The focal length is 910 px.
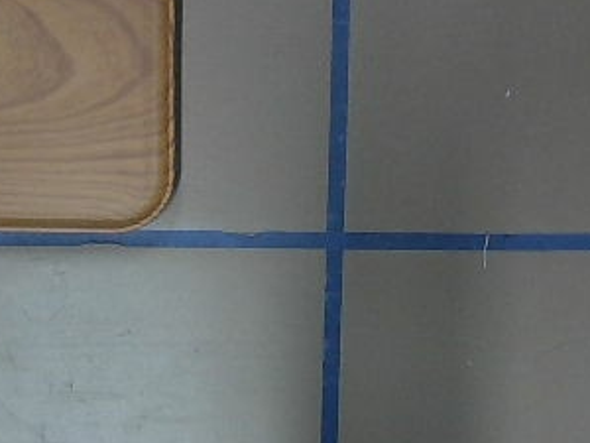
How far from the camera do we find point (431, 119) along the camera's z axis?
532mm

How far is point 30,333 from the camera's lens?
51.5 cm

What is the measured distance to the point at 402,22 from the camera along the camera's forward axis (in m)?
0.53

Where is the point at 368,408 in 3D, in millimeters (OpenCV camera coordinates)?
(43, 110, 530)

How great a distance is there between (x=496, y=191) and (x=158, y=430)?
0.784 ft

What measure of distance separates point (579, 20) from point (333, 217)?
0.18 m

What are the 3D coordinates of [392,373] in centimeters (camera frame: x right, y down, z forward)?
(5.7, 8.9, 53.1)

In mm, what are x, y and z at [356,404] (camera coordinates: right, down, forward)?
(36, 107, 529)

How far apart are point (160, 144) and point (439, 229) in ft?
0.55

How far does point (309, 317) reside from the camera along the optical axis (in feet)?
1.73

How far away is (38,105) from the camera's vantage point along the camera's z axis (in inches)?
20.22

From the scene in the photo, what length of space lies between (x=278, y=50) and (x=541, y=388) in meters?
0.25

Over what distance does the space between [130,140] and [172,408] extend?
156mm

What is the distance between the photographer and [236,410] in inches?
20.62

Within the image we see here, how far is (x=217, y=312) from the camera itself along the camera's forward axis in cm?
52.3

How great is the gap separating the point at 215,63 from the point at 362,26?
0.09 m

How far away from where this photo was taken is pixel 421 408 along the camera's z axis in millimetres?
532

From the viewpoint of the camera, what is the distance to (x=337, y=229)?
1.732 ft
